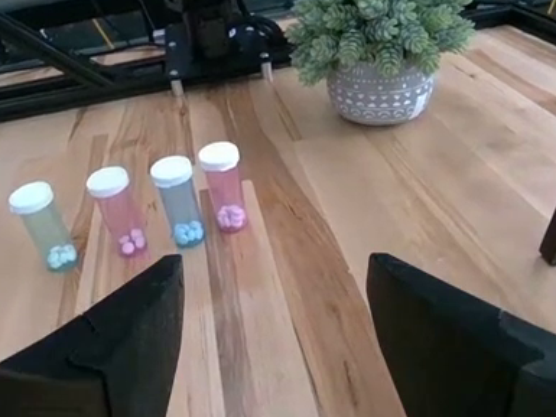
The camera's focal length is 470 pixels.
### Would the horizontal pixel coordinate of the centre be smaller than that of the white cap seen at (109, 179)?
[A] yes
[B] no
B

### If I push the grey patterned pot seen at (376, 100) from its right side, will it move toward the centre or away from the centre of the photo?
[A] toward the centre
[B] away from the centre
A

